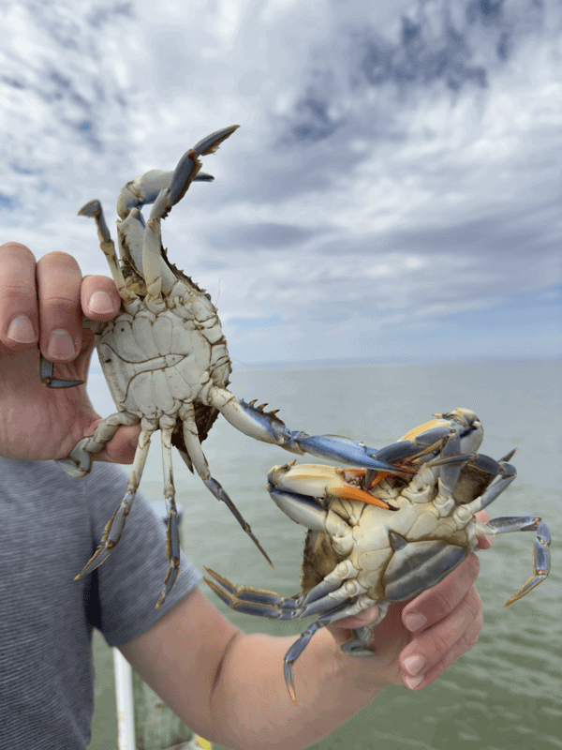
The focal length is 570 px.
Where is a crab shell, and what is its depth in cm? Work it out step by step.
Pixel: (386, 524)
Opposite edges: (303, 560), (491, 481)
Size in the image = sqrt((491 - 303)**2 + (560 - 481)**2) = 204 px
Physical size ~ 10.5 cm
Depth = focal length * physical size / size in the image = 570 * 10.5 / 204 = 29.3 cm
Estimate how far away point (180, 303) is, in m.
0.347
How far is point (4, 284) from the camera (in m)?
0.274
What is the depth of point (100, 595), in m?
0.387
